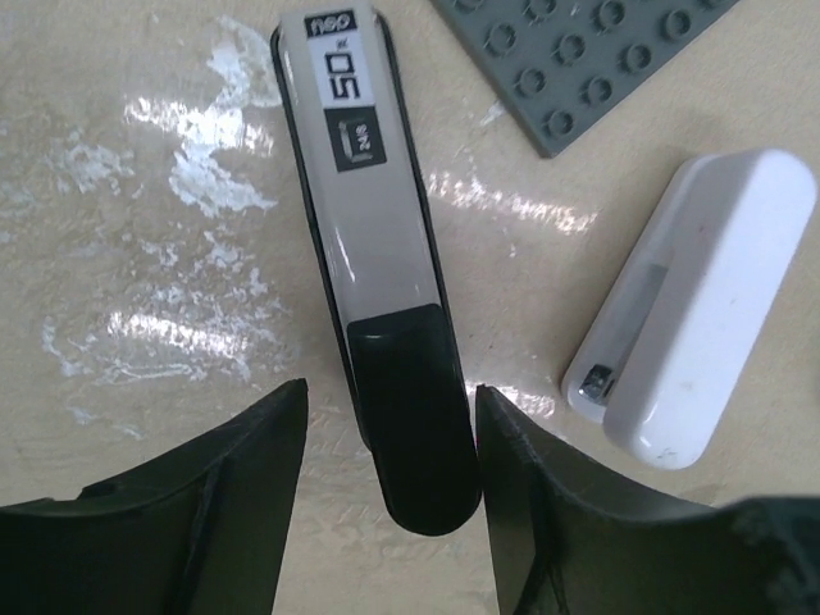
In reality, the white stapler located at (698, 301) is 1.9 inches wide.
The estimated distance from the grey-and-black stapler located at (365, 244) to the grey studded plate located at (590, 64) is 3.9 inches.
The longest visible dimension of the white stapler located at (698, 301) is 3.9 inches.
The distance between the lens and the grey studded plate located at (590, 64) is 6.3 inches.
